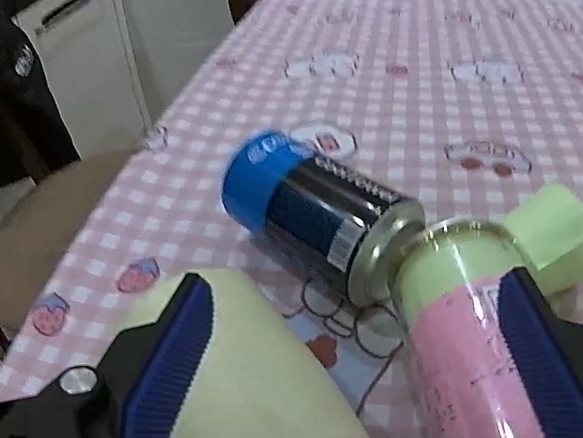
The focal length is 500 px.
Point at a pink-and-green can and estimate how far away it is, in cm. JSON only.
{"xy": [480, 379], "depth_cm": 17.0}
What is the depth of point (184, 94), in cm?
49.1
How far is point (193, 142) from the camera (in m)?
0.418
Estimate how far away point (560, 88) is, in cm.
48.4
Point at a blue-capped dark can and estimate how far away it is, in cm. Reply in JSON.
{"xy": [317, 208], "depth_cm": 25.8}
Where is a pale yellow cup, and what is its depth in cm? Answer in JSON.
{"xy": [260, 412], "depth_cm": 15.5}
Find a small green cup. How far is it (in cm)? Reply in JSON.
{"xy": [561, 233], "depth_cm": 24.5}
